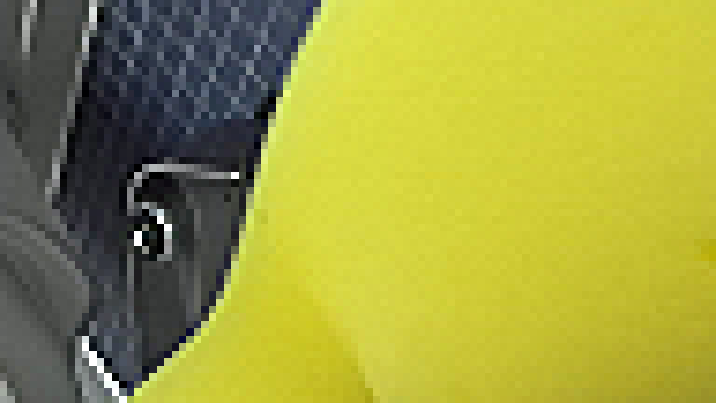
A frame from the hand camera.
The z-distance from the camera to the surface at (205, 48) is 86.4 centimeters.
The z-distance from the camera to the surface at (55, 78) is 105.8 centimeters.
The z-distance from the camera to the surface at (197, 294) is 55.5 centimeters.
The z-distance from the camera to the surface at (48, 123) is 111.9 centimeters.
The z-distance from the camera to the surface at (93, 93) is 107.4 centimeters.
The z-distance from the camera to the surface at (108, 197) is 114.3 centimeters.
